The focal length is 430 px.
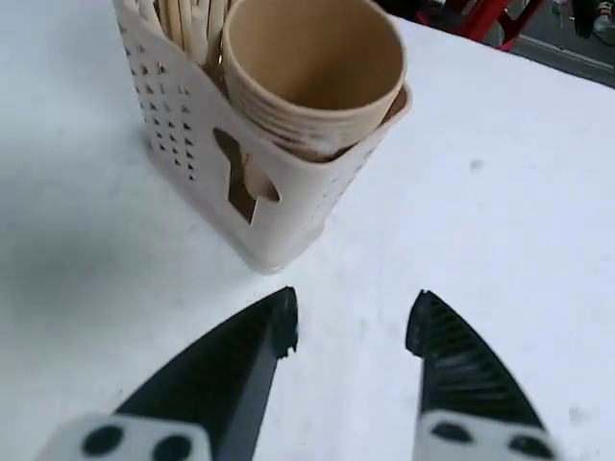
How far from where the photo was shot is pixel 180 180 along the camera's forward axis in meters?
0.322

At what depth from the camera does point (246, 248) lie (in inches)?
12.68

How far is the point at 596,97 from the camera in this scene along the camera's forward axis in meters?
0.487

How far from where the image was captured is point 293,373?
0.987 feet

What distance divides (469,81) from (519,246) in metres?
0.180

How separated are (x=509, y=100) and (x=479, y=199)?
0.432 feet

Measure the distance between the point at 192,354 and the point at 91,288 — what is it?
223mm

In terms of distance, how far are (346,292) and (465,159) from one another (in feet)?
0.587

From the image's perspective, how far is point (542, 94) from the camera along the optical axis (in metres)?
0.466

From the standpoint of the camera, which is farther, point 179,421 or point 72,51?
point 72,51

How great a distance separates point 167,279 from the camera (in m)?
0.302

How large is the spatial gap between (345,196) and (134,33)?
0.197 m

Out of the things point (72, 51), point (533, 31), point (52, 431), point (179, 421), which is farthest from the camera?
point (533, 31)

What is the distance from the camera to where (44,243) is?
0.951ft

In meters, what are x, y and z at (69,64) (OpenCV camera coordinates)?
(-0.196, -0.131, 0.343)

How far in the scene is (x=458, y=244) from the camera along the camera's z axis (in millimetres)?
370

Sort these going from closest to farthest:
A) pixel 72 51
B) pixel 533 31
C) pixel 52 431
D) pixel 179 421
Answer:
1. pixel 179 421
2. pixel 52 431
3. pixel 72 51
4. pixel 533 31

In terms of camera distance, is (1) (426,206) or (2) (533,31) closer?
(1) (426,206)

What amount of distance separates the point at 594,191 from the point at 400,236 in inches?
8.73

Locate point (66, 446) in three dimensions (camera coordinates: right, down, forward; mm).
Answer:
(-42, 36, 72)

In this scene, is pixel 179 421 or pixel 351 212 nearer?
pixel 179 421

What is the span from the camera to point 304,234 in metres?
0.299

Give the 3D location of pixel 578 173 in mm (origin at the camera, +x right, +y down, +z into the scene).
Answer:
(260, -57, 434)
